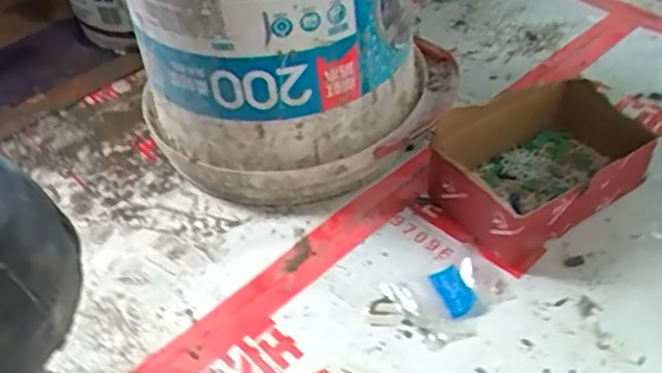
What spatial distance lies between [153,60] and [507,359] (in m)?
0.42

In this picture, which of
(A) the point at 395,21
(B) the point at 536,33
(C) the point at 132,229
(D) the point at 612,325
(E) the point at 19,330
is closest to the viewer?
(E) the point at 19,330

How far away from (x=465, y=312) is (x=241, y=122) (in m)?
0.27

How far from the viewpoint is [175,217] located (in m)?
0.67

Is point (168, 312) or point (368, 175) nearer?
point (168, 312)

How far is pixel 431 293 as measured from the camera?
22.40 inches

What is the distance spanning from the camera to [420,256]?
606 millimetres

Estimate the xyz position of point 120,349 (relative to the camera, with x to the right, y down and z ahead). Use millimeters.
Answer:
(-181, 140, 555)

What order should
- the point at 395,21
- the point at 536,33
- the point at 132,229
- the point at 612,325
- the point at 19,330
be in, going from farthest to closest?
the point at 536,33
the point at 132,229
the point at 395,21
the point at 612,325
the point at 19,330

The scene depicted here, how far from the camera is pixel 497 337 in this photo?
54.1 cm

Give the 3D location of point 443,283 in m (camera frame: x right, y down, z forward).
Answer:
(0.099, 0.086, 0.568)

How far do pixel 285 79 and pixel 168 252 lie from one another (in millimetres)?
203

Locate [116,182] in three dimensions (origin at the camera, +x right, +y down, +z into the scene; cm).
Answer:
(-23.8, -0.4, 71.8)

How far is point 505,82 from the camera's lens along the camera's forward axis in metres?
0.81

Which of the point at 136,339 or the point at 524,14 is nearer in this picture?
the point at 136,339

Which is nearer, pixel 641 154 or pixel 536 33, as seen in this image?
pixel 641 154

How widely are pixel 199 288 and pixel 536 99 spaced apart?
1.261 feet

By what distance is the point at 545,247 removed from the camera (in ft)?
2.00

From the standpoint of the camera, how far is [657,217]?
0.62m

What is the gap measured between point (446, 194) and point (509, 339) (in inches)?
5.96

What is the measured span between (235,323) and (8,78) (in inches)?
25.56

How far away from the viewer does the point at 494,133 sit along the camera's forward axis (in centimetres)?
67.0

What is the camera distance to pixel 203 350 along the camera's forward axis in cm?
55.0
